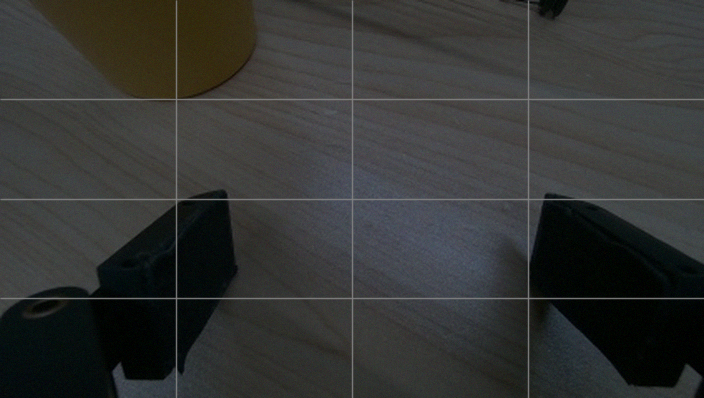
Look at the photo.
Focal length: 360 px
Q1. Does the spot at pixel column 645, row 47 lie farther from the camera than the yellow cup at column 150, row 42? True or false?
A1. true

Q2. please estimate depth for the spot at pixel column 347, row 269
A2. 101 mm

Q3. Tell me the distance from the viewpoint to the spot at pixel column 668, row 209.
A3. 109 mm

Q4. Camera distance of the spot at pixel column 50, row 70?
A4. 135 mm

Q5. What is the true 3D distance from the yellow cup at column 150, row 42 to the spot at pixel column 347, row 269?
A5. 87 mm

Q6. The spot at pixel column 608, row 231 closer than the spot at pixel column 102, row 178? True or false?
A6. true

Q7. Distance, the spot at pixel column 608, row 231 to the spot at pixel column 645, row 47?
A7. 117 mm

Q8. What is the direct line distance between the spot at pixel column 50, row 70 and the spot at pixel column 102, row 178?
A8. 58 mm

